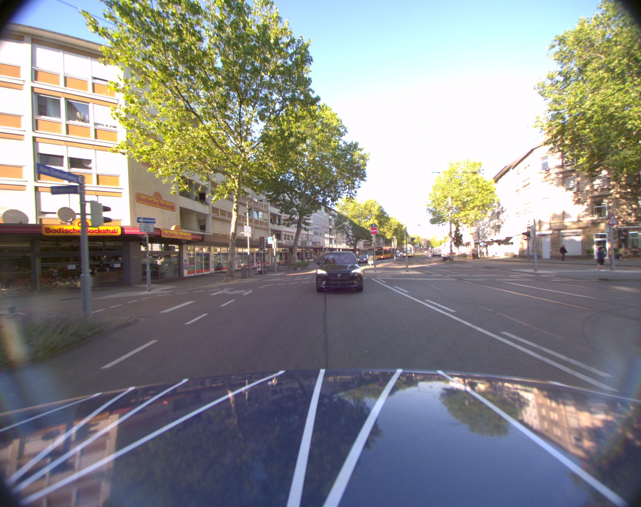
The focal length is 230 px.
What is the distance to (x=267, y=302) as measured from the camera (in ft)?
26.7

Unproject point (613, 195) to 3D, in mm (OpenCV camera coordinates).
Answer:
(32719, -6401, 25185)

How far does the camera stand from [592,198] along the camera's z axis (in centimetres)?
2629

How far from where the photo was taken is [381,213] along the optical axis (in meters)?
61.3

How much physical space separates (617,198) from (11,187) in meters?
51.5

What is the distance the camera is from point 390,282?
12229 mm

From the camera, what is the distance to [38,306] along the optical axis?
32.8ft

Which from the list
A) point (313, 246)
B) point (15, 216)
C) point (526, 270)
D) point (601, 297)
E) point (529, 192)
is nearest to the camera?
point (601, 297)

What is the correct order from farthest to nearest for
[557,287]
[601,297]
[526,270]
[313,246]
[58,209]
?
[313,246], [526,270], [58,209], [557,287], [601,297]

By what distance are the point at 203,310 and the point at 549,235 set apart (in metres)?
40.2

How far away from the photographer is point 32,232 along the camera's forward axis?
37.4 feet

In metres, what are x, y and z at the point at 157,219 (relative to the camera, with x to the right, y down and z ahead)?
(-12.11, -2.53, 17.11)

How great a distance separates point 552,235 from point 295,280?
113 feet

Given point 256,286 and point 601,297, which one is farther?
point 256,286

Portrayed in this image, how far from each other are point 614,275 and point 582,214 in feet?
70.9

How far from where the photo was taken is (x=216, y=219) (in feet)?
81.9

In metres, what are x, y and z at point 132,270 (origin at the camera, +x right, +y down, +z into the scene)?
(-12.20, 1.11, 14.93)

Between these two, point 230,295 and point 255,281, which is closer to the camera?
point 230,295

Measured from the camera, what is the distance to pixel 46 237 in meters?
11.6

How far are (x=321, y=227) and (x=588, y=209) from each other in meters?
45.4

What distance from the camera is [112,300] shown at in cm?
1067

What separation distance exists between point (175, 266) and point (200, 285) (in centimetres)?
700

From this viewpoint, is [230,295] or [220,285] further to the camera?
[220,285]
